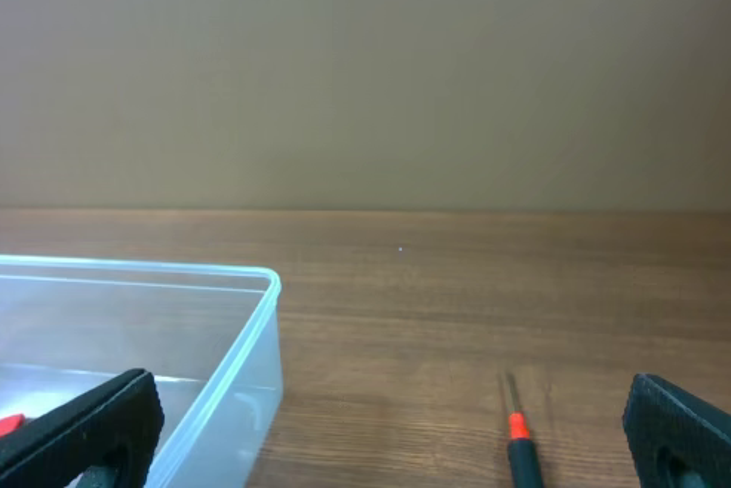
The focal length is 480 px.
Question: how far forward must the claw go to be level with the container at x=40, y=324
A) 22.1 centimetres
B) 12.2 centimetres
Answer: A

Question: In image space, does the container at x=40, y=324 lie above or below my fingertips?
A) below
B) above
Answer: B

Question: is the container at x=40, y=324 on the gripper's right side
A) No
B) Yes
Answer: A

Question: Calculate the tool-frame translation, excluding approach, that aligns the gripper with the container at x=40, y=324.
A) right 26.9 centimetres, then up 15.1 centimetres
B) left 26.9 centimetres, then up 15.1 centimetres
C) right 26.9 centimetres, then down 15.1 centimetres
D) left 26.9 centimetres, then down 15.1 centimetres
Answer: D

